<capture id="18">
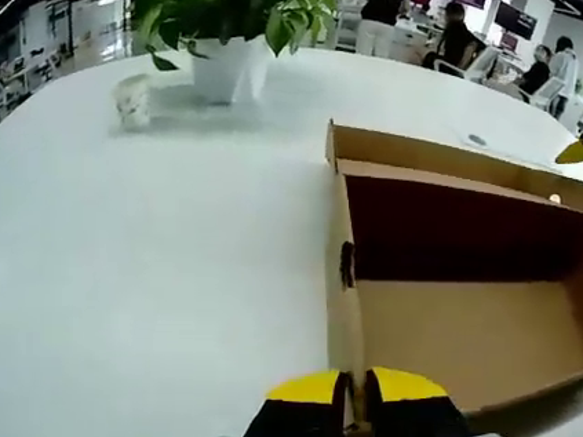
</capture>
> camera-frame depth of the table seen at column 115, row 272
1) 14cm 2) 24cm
2
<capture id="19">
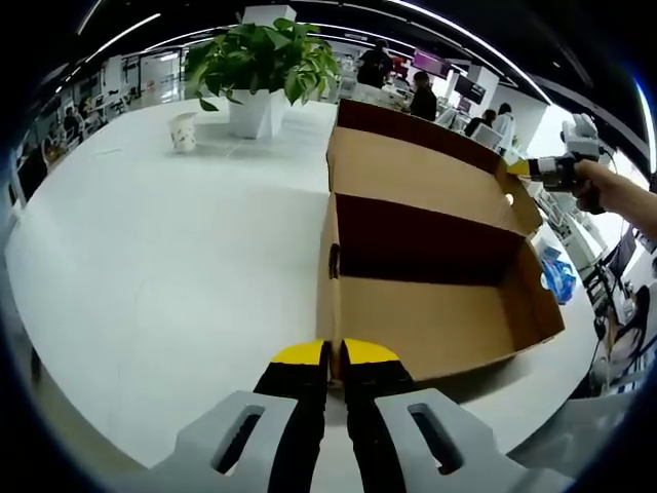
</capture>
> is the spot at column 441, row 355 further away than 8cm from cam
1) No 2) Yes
2
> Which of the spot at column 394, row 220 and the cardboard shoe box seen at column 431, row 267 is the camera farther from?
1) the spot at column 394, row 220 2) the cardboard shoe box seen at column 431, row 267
2
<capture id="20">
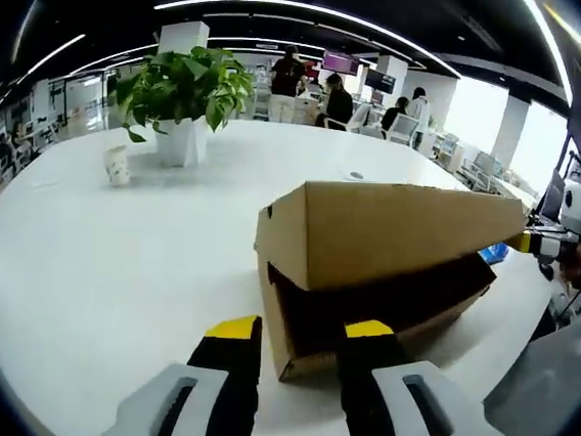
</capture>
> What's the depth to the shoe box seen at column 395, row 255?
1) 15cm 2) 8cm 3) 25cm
2
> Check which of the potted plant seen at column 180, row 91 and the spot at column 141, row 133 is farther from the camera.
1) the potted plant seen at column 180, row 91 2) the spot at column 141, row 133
2
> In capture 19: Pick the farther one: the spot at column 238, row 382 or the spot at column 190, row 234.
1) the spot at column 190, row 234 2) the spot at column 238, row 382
1
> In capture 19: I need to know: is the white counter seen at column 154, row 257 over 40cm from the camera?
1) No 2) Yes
1
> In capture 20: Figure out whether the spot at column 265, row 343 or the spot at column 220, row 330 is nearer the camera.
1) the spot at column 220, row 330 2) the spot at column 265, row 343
1
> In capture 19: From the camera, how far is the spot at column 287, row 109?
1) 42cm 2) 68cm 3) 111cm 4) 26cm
2
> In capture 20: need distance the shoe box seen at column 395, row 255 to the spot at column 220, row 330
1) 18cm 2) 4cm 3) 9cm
3
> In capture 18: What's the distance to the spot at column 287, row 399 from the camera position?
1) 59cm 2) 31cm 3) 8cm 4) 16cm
3
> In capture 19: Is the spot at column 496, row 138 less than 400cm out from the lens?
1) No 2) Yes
2
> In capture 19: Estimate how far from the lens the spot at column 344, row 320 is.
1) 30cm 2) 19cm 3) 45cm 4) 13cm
2
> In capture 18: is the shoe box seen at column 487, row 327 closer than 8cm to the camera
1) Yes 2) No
2
